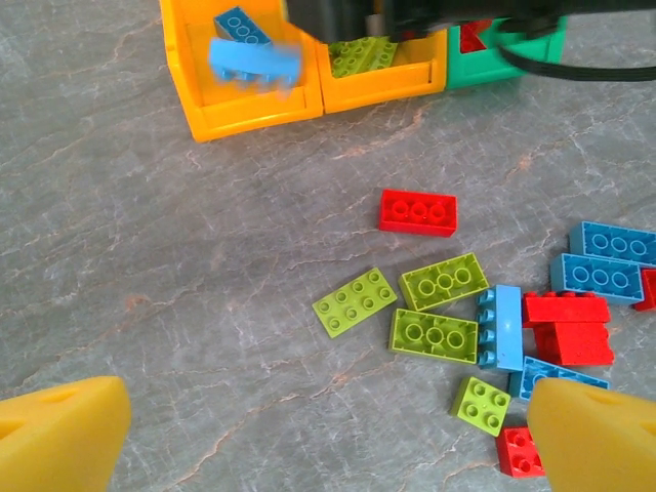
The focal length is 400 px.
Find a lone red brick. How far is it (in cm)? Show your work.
Location: (418, 212)
Edges: (380, 209), (456, 217)
Span in pixels = sqrt((456 - 380)^2 + (217 - 209)^2) = 76 px
True span ≈ 6.6 cm
Distance from the camera = focal length * true span / span in pixels = 400 * 6.6 / 76 = 34.7 cm
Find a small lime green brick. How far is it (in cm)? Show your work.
Location: (482, 405)
Edges: (472, 424), (491, 385)
Span in pixels = sqrt((491 - 472)^2 + (424 - 385)^2) = 43 px
True span ≈ 3.2 cm
Distance from the camera = focal length * true span / span in pixels = 400 * 3.2 / 43 = 29.8 cm
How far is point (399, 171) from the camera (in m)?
0.383
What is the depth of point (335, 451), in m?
0.298
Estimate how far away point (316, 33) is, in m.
0.202
